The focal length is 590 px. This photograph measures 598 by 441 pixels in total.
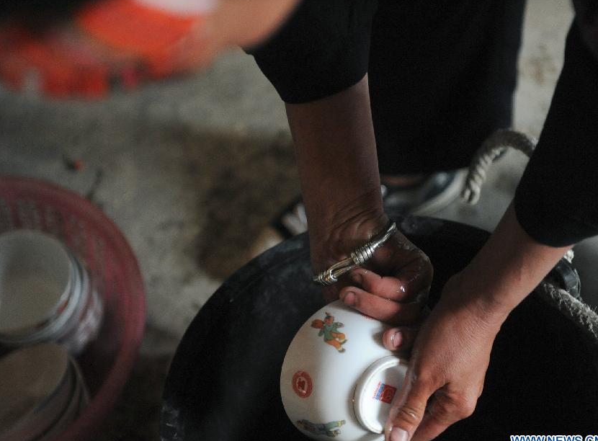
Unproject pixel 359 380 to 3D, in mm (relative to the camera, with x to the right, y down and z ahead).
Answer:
(59, 156, 572)

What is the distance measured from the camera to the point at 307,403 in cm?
59

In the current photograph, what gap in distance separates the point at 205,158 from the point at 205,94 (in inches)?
7.8

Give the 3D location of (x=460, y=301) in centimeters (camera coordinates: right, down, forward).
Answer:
(15, 7, 54)

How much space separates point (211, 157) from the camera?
128 centimetres

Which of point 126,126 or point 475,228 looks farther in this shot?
point 126,126

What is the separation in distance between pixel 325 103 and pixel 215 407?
1.21 ft

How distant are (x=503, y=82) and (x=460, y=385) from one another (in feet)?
1.79

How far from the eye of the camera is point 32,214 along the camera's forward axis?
106 centimetres

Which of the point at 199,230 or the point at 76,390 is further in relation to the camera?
the point at 199,230

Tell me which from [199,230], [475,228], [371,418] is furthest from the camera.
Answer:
[199,230]

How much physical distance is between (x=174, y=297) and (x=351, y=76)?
0.64 meters

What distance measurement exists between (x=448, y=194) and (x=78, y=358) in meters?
0.74

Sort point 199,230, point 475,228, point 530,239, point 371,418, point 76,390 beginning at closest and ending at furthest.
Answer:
point 530,239
point 371,418
point 475,228
point 76,390
point 199,230

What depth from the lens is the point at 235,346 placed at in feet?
2.36

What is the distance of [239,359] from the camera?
73cm

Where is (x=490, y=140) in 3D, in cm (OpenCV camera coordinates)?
(22, -9, 68)

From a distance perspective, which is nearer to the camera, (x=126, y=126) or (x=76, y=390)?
(x=76, y=390)

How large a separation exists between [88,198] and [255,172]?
36 centimetres

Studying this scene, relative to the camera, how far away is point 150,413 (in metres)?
0.97

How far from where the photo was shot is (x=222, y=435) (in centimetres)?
69

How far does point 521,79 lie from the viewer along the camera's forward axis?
1302mm

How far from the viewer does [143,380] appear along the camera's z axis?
1.00 meters
